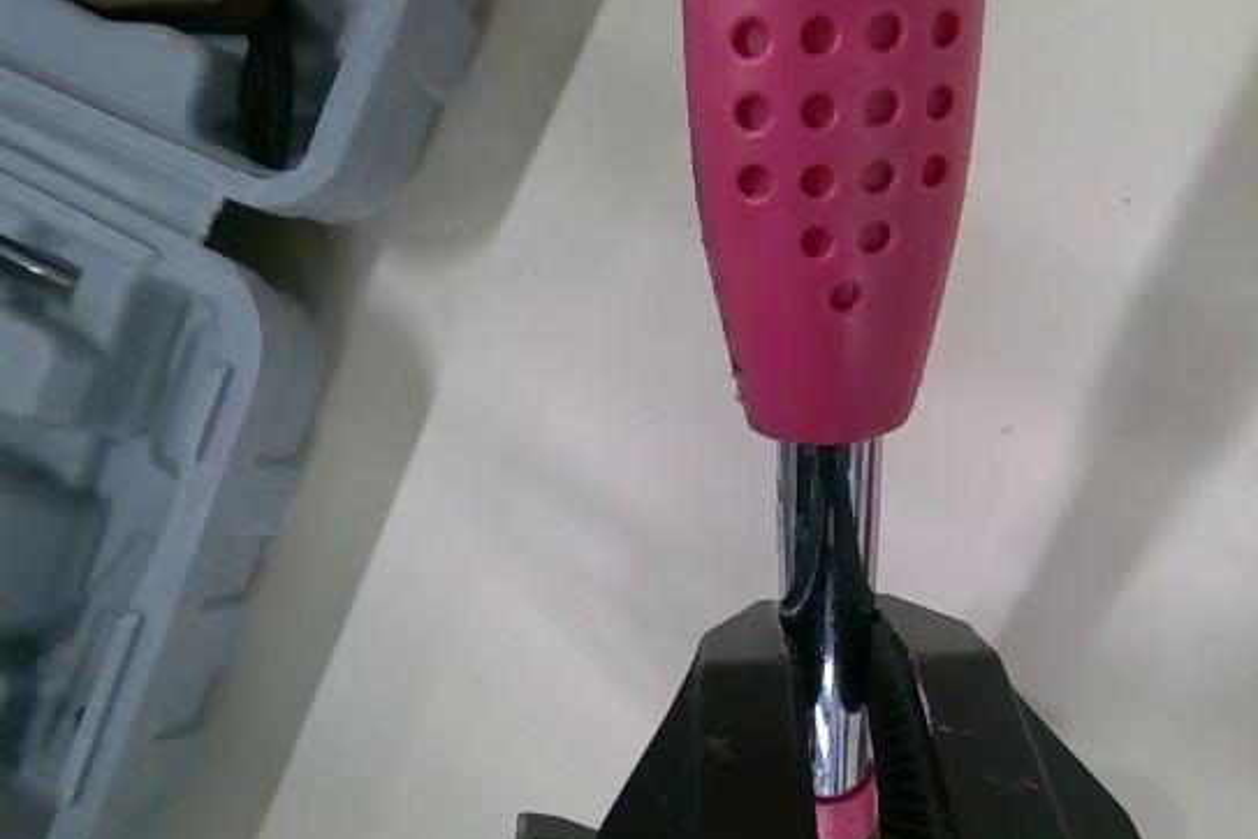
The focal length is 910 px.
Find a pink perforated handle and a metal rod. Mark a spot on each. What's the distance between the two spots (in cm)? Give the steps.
Pink perforated handle: pixel (830, 103), depth ≈ 6.9 cm
Metal rod: pixel (825, 483), depth ≈ 8.8 cm
Difference across the image ≈ 2.8 cm
Depth difference = 8.8 − 6.9 = 1.9 cm
Total distance = √(difference across the image² + depth difference²) = √(2.8² + 1.9²) = 3.4 cm
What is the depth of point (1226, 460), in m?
0.12
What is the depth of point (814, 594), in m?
0.10
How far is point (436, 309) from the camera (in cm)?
14.6
